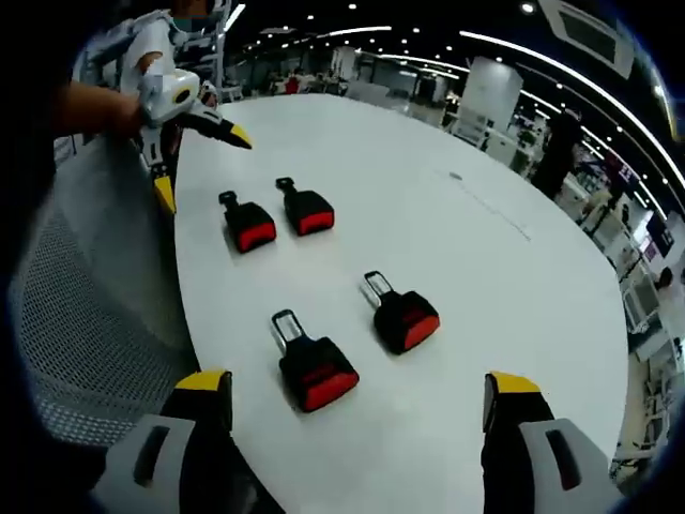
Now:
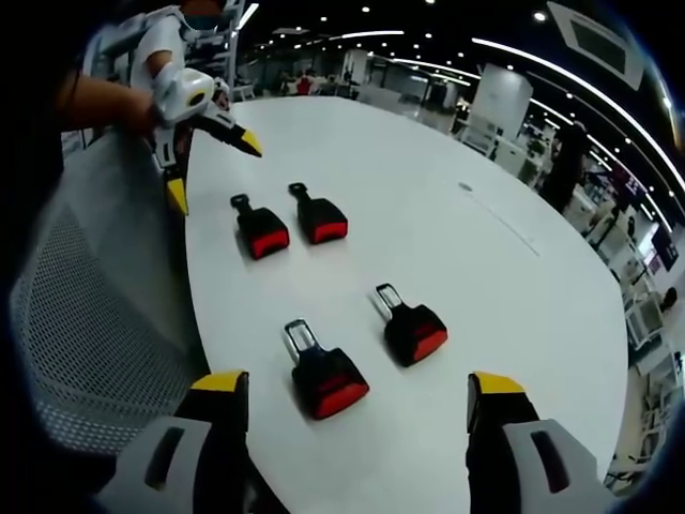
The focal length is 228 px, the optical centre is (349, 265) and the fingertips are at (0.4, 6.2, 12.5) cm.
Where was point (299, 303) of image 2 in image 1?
[286, 293]
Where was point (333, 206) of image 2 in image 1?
[320, 197]
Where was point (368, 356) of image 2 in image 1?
[357, 344]
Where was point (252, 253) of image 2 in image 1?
[238, 246]
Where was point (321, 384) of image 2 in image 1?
[308, 374]
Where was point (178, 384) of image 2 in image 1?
[169, 379]
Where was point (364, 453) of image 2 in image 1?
[356, 444]
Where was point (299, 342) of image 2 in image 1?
[286, 332]
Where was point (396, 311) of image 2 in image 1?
[385, 298]
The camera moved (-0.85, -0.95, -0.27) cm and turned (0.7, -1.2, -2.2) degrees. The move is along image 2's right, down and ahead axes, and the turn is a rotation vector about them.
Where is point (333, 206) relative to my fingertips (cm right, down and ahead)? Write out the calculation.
Match in image 1: (320, 197)
Lens distortion: small
Without the rotation = (320, 197) rotated by (-0.7, 1.2, 2.2) degrees = (327, 199)
Shift in y = 199 - 206 = -7 px, too small to triangulate
Depth by eye ≈ 30.7 cm
Right of the camera ≈ -2.2 cm
Down from the camera ≈ -8.3 cm
From the fingertips = (right, down, depth) - fingertips = (-2.2, -8.3, 30.7) - (0.4, 6.2, 12.5) = (-2.6, -14.5, 18.2) cm
Would the fingertips close on that exact spot? no
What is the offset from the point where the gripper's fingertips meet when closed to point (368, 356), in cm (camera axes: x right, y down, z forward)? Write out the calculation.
Match in image 1: (357, 344)
Lens distortion: small
Without the rotation = (357, 344) rotated by (-0.7, 1.2, 2.2) degrees = (359, 348)
Shift in x = 359 - 368 = -9 px, too small to triangulate
Depth by eye ≈ 20.6 cm
Right of the camera ≈ 1.9 cm
Down from the camera ≈ 8.7 cm
From the fingertips = (right, down, depth) - fingertips = (1.9, 8.7, 20.6) - (0.4, 6.2, 12.5) = (1.5, 2.5, 8.1) cm
Would the fingertips close on that exact spot? no
